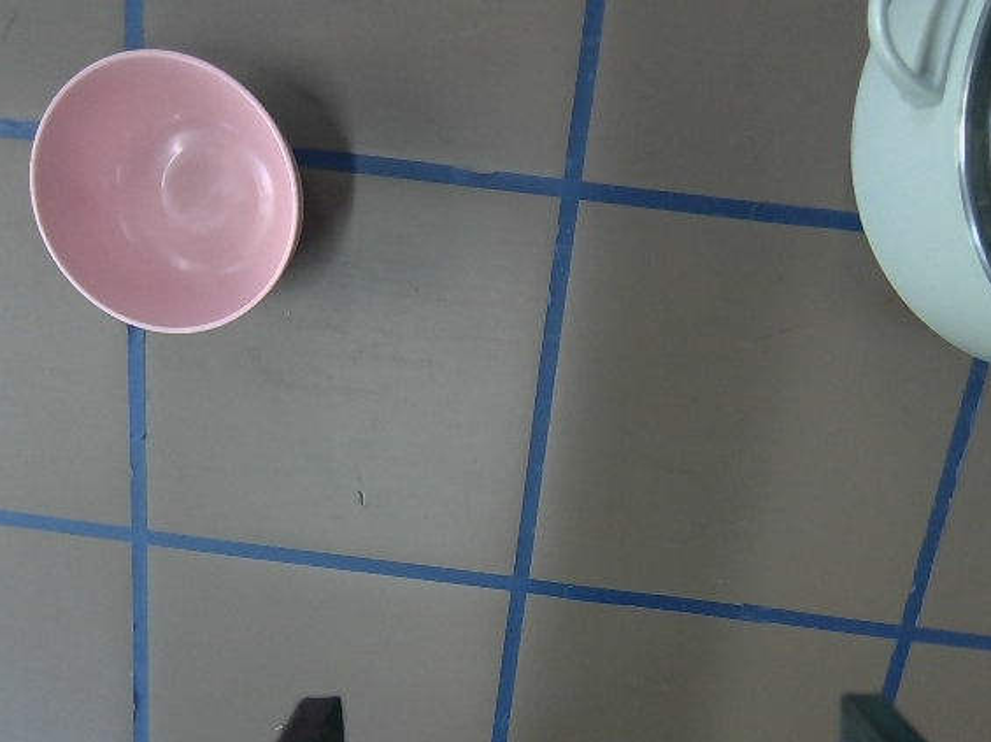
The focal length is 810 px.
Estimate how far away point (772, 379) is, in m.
0.463
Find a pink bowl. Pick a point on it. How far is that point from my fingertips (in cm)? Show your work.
Where the fingertips would meet: pixel (586, 715), depth ≈ 16.0 cm
Pink bowl: pixel (165, 185), depth ≈ 43.6 cm
Ahead = object depth - fingertip depth = 43.6 - 16.0 = 27.6 cm
Right of the fingertips ≈ -20.6 cm
Down from the fingertips ≈ -18.5 cm
Total distance = √(ahead² + right² + down²) = √(27.6² + (-20.6)² + (-18.5)²) = 39.1 cm
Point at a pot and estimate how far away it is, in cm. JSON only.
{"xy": [965, 141], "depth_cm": 30.7}
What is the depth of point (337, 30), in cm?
42.6
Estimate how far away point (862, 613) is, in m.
0.498
